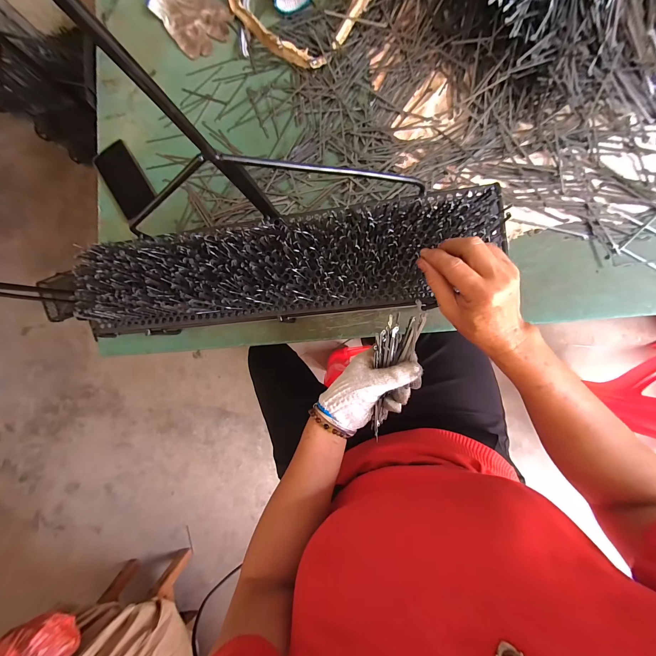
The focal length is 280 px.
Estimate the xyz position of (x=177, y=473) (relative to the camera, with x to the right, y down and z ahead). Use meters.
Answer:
(-0.647, 0.625, 1.186)

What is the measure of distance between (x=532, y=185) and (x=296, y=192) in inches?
15.04

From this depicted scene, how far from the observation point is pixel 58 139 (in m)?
1.175

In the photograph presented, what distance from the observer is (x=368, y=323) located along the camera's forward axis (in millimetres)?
453

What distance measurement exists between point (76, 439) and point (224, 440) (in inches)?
29.84

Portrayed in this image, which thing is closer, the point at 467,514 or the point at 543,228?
the point at 467,514

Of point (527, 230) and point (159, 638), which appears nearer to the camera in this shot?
point (527, 230)

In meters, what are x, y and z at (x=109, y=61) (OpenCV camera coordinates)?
(-0.466, -0.567, 0.586)

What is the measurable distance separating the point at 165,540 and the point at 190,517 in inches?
6.02

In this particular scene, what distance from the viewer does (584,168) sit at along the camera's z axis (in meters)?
0.424

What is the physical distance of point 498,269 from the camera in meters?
0.246

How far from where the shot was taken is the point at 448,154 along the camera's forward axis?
0.453m

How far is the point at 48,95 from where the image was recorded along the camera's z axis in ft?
3.284

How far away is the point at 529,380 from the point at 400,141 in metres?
0.424

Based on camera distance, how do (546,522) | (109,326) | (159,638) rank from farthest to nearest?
(159,638), (109,326), (546,522)

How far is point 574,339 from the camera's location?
0.965 m

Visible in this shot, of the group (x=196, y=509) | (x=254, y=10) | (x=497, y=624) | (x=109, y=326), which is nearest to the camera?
(x=497, y=624)

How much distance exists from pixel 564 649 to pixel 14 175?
2.047m

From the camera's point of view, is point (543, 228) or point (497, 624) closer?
point (497, 624)

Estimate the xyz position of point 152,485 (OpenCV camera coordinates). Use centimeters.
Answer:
(-76.4, 68.8, 120.3)

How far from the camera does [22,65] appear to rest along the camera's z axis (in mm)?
923

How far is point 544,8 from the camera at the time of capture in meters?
0.395

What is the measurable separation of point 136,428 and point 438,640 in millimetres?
1378
